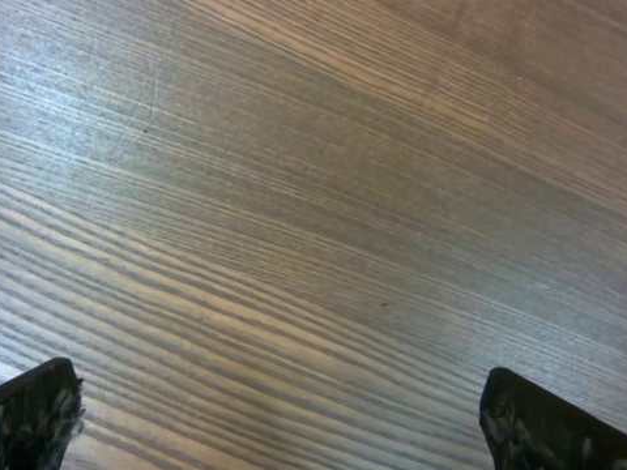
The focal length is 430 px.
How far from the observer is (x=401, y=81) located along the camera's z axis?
24.4 cm

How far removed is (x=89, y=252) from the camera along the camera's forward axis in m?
0.207

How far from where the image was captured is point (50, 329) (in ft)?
0.667

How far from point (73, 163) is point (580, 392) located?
32.2cm

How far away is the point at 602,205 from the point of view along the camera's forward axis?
0.899 ft

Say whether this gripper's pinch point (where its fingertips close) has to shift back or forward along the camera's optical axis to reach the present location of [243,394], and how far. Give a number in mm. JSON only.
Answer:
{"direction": "forward", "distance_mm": 130}

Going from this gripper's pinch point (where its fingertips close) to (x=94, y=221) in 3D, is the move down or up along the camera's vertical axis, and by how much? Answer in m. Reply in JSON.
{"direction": "up", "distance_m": 0.041}

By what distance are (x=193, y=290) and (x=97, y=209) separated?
0.064 metres

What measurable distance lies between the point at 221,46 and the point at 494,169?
0.560ft

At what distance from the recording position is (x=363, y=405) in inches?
9.46

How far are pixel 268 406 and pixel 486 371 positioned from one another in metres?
0.130

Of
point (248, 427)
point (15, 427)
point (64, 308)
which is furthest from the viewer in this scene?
point (248, 427)

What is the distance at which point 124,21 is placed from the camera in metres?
0.210

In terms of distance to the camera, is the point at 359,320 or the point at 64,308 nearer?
the point at 64,308

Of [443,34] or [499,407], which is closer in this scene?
[499,407]

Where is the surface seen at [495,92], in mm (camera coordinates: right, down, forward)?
(107, -85, 257)

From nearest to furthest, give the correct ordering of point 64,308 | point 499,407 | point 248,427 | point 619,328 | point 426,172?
point 499,407 → point 64,308 → point 248,427 → point 426,172 → point 619,328

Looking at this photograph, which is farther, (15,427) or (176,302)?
(176,302)

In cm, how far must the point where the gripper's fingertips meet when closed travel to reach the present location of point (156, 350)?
14.4

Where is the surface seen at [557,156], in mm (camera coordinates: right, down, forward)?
(148, -48, 267)

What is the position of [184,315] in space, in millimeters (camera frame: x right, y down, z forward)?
(-68, 42, 218)

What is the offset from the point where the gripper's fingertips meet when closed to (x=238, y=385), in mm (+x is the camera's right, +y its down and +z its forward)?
(-33, 47, 130)

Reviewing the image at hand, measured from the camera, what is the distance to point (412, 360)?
0.246 metres

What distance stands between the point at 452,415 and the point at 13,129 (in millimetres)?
284

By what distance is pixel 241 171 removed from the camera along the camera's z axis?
8.81 inches

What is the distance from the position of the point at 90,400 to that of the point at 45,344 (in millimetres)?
37

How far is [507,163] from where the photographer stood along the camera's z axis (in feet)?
0.850
